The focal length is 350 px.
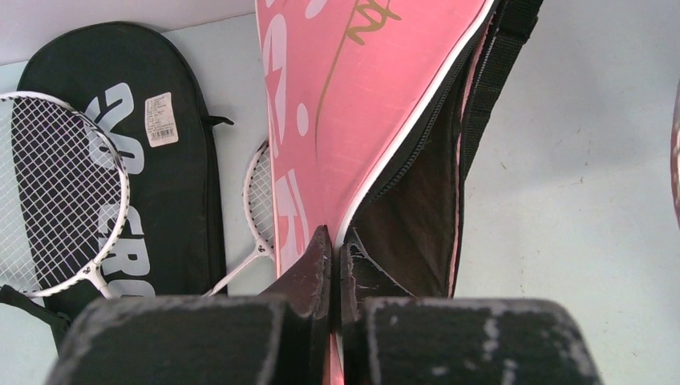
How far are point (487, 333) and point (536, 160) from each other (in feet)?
1.38

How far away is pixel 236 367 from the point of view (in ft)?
0.10

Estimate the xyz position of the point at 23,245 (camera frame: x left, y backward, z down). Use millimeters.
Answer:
(352, -379, 58)

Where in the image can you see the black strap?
[490, 72]

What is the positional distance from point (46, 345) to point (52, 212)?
14.1cm

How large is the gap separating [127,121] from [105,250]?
14.9 centimetres

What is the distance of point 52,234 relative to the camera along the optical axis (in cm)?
37.7

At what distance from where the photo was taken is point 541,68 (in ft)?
1.37

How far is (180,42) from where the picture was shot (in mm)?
439

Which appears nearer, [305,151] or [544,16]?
[305,151]

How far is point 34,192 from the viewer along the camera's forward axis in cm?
38.9

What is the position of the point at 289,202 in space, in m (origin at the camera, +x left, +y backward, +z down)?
(0.028, -0.185, 0.005)

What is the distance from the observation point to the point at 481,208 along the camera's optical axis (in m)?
0.38

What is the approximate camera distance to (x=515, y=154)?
39.6 centimetres

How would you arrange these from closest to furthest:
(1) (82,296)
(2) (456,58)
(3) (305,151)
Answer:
(2) (456,58) < (3) (305,151) < (1) (82,296)

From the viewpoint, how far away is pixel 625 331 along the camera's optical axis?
352 mm

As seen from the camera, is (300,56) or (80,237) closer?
(300,56)

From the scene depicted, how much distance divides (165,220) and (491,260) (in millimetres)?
359
